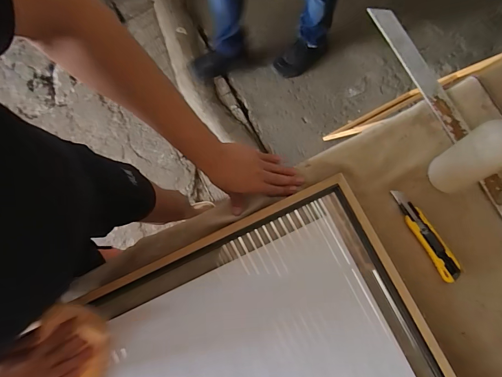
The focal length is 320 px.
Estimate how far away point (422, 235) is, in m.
0.523
